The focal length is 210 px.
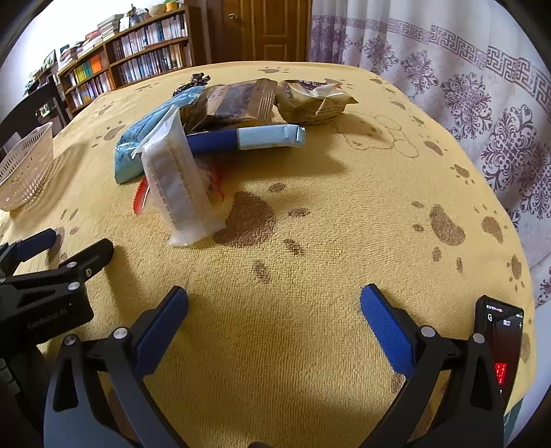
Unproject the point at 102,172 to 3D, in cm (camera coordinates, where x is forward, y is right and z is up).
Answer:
(17.8, -19.8, 6.3)

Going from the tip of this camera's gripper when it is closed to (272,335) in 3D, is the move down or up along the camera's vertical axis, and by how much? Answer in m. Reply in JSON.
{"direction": "down", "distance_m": 0.019}

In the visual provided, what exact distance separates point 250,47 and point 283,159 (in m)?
1.678

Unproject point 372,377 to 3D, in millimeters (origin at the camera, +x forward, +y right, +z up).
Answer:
(82, 52, -80)

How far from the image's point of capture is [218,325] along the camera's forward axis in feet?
0.332

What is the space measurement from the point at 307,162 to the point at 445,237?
0.133 metres

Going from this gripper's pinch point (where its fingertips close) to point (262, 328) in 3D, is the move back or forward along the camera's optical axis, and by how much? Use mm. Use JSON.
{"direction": "back", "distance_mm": 28}

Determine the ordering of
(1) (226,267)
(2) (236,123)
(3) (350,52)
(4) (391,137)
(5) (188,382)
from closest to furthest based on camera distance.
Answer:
(5) (188,382) → (1) (226,267) → (2) (236,123) → (4) (391,137) → (3) (350,52)

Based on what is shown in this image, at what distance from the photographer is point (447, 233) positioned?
13.1 cm

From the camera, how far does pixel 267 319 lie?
0.340 ft

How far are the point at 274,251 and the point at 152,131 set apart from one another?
10.5 centimetres

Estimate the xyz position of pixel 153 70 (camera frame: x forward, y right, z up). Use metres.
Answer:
(1.140, -0.971, 1.259)

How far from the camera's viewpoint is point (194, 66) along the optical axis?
3.730 ft

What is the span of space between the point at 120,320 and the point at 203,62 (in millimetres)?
1803

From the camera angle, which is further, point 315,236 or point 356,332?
point 315,236

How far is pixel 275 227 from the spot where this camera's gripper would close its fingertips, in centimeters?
3.6

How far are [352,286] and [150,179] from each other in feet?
0.429

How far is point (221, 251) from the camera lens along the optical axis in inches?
4.98

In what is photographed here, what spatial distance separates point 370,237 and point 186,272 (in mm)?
119

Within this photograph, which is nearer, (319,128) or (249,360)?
(249,360)

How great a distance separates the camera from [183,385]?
8.0 cm

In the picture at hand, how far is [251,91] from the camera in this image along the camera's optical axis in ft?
0.487

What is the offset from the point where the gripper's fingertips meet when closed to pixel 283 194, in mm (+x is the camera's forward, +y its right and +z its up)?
(22, 6, 60)

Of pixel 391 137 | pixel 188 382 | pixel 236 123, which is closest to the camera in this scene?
pixel 188 382

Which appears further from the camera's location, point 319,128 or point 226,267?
point 319,128

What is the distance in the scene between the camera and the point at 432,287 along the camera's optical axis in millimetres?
108

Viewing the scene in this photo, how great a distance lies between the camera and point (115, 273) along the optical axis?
115mm
